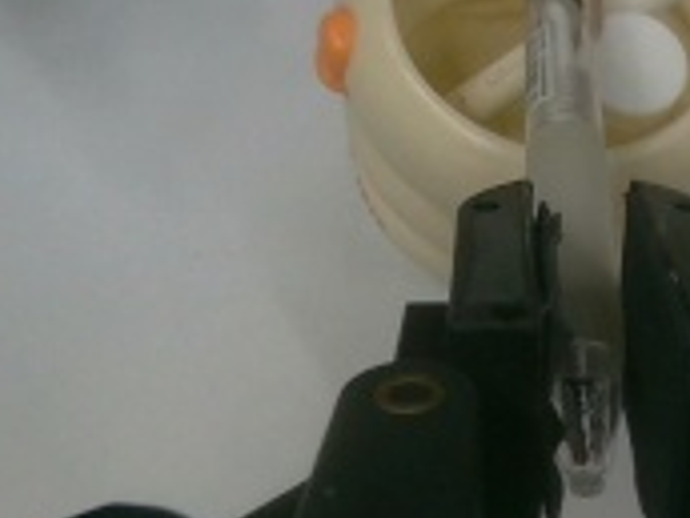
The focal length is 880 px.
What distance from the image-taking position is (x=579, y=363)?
9.2 centimetres

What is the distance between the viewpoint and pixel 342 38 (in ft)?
0.636

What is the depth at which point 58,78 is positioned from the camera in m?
0.301

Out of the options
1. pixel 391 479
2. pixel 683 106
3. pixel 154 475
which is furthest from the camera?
pixel 154 475

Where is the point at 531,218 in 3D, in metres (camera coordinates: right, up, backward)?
(0.022, 0.005, -0.102)

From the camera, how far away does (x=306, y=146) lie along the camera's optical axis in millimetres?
288

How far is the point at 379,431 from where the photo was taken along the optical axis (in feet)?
0.229

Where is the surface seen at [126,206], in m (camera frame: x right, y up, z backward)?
(-0.067, 0.017, -0.287)

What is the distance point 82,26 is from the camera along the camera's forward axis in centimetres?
30.5

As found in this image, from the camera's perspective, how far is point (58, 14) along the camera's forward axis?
30.7 cm

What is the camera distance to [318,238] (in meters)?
0.279

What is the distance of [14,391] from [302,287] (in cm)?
8.8

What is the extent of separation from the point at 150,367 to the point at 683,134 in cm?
17.1

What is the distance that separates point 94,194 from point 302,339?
0.081 meters

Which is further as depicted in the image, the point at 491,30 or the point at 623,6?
the point at 491,30

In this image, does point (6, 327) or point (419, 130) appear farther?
point (6, 327)

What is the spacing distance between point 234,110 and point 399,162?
11.3 centimetres
